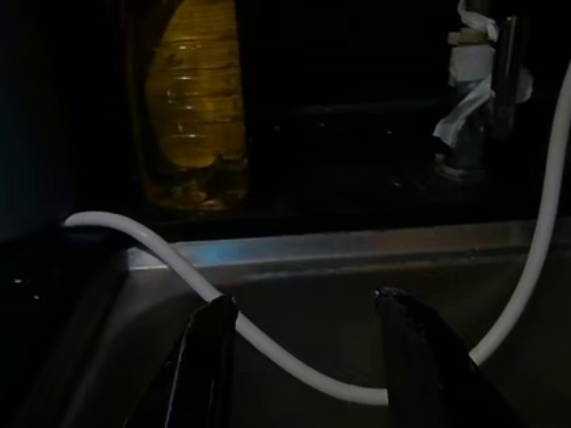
which one closer to camera, the spot at pixel (386,130) or the spot at pixel (419,288)? Answer: the spot at pixel (419,288)
From where this photo was taken, how far away is the spot at pixel (230,188) in mm? Answer: about 408 mm
Distance of the spot at pixel (176,236) from the lens in mm? Answer: about 391 mm
Guess how far the spot at pixel (555,251) is from the lens. Report lengths in mm. Answer: about 381 mm
Find out if the spot at pixel (566,274) is farther than 630 mm from the camera
Return a boolean. Answer: false
How far is the spot at pixel (419,288) away from the spot at pixel (566,274) in mm? Answer: about 99 mm
